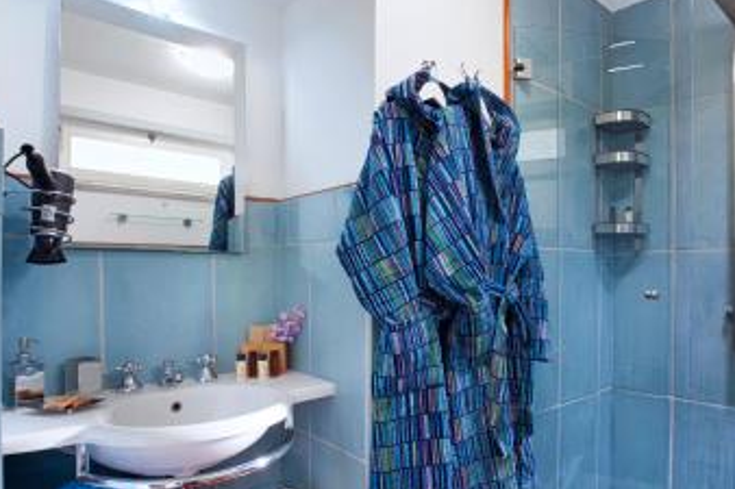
The z-distance from the camera to the black hair dryer is 1.32 m.
The distance from the camera to the soap dispenser is 1.37 m.
From the camera's viewpoint, the farther of the spot at [596, 248] and the patterned bathrobe is the spot at [596, 248].
